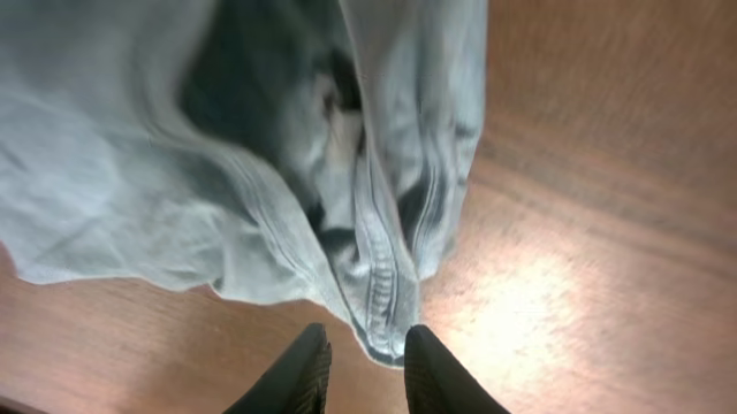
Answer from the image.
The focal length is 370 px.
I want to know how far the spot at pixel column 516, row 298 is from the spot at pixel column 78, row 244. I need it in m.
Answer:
0.208
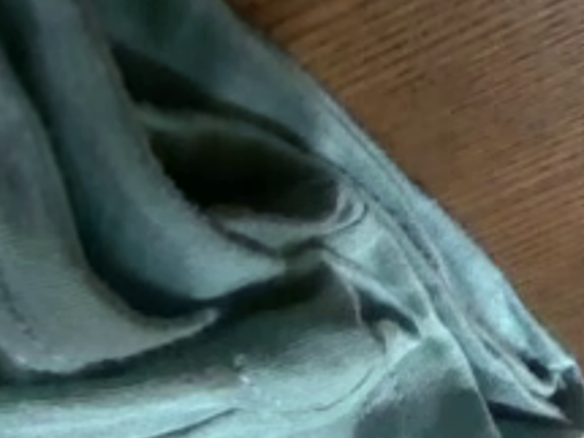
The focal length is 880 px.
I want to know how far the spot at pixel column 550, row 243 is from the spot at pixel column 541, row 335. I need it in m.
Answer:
0.022
